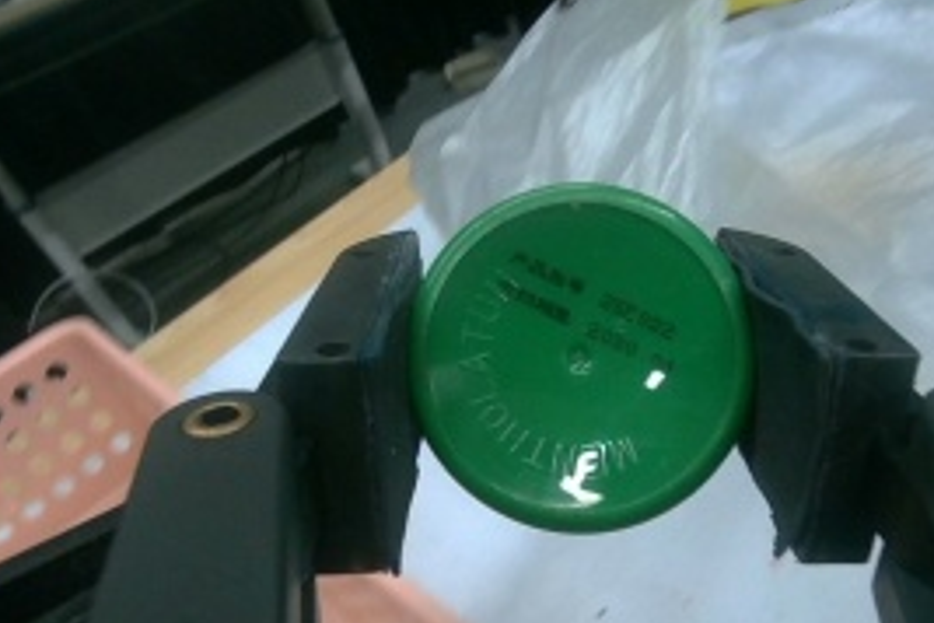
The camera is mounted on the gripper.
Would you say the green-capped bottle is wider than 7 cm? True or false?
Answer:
False.
